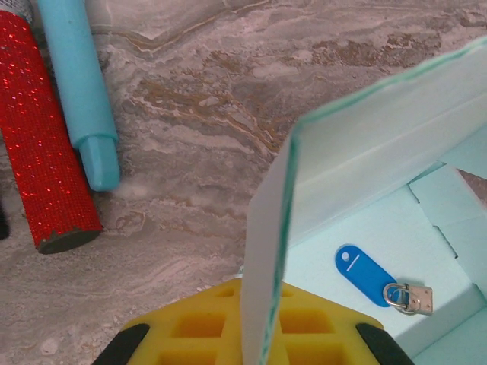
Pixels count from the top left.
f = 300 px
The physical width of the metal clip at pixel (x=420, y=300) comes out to 0.020 metres.
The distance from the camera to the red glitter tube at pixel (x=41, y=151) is 0.197 metres.
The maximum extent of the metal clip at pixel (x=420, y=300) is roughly 0.034 metres.
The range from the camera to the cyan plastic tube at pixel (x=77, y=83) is 0.218 metres.
